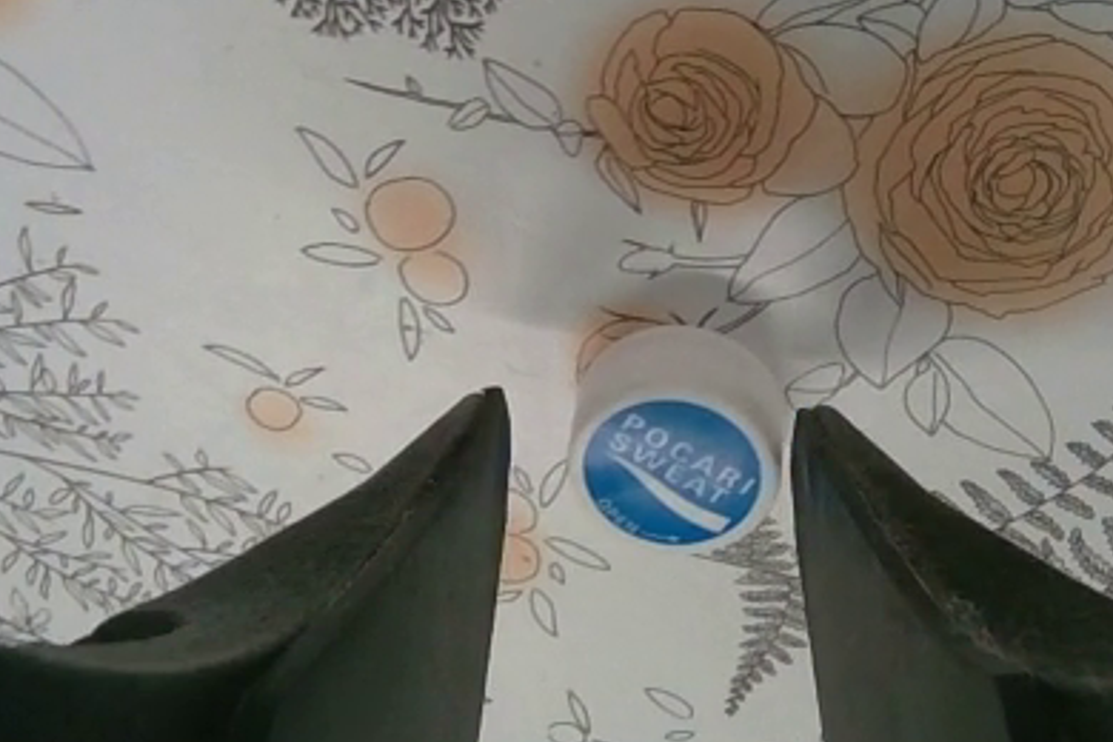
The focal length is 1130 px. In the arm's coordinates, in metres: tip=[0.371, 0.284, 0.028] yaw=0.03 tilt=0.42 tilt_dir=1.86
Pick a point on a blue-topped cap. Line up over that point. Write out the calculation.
Blue-topped cap: pixel (672, 455)
Where the gripper would land: (648, 422)
Offset right in the picture: about 0.004 m
Offset up in the picture: about -0.001 m
Picture right, in the arm's axes = (cos(yaw), sin(yaw)) = (cos(0.03), sin(0.03)) = (1.000, 0.030)
Picture up, in the arm's axes = (-sin(yaw), cos(yaw)) = (-0.030, 1.000)
Move = offset right * picture right + offset up * picture up = 0.004 * (1.000, 0.030) + (-0.001) * (-0.030, 1.000) = (0.004, -0.001) m
Target = tip + move = (0.371, 0.284) + (0.004, -0.001) = (0.375, 0.283) m
Length of the move = sqrt(0.004^2 + (-0.001)^2) = 0.004 m
Already lined up (within 0.02 m)? 0.004 < 0.02, so yes
